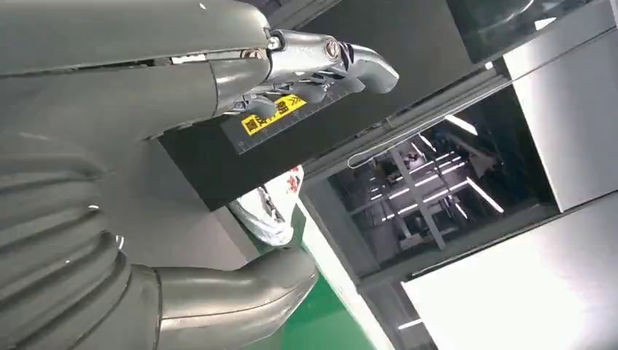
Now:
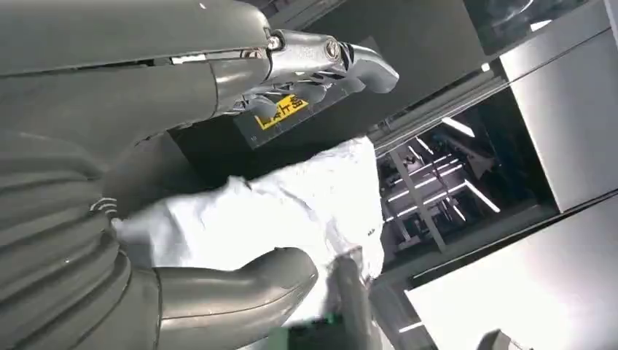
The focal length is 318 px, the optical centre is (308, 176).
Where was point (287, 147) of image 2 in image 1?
[274, 152]
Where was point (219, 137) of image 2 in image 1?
[207, 141]
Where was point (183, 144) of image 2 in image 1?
[171, 148]
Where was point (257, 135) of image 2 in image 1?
[244, 141]
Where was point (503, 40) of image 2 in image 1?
[491, 48]
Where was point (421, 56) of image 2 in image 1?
[408, 63]
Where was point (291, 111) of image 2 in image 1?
[277, 117]
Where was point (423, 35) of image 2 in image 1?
[410, 42]
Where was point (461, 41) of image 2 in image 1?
[448, 48]
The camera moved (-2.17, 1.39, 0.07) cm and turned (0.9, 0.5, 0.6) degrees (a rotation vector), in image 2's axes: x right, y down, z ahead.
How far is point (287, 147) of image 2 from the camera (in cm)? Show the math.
Same point in image 1: (274, 152)
Lens distortion: small
With the camera's turn undone = (274, 152) rotated by (-0.9, -0.5, -0.6) degrees = (271, 157)
Parallax in x = 271 - 287 = -16 px
Pixels from centre = 271 - 308 = -37 px
Depth = (focal length * move right - pixels from centre * move ahead) / parallax = (318 * (-2.17) - (-37) * 0.07) / (-16) = (-690.06 - (-2.59)) / (-16) = -687.47 / (-16) = 43.0 cm
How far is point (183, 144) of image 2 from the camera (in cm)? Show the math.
Same point in image 1: (171, 148)
Lens distortion: small
With the camera's turn undone = (171, 148) rotated by (-0.9, -0.5, -0.6) degrees = (168, 154)
Parallax in x = 168 - 183 = -15 px
Pixels from centre = 168 - 308 = -140 px
Depth = (focal length * move right - pixels from centre * move ahead) / parallax = (318 * (-2.17) - (-140) * 0.07) / (-15) = (-690.06 - (-9.8)) / (-15) = -680.26 / (-15) = 45.4 cm
